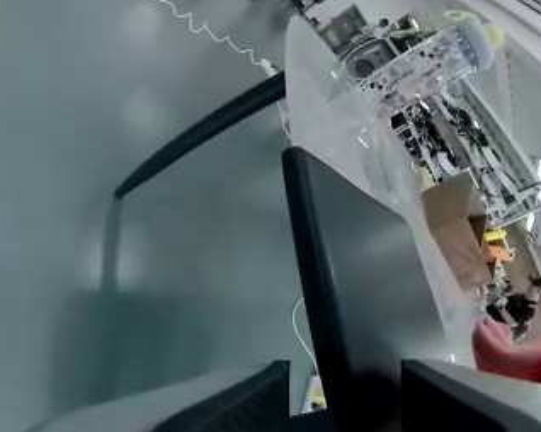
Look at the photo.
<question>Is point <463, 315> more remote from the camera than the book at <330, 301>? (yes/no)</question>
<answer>Yes.</answer>
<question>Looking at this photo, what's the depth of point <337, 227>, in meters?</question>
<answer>0.112 m.</answer>
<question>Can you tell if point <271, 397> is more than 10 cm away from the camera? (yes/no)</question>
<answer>No.</answer>
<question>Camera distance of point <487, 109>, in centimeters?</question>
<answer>206.4 cm.</answer>
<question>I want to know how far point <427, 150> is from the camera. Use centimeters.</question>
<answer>246.3 cm.</answer>
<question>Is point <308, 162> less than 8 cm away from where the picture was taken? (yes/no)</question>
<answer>No.</answer>
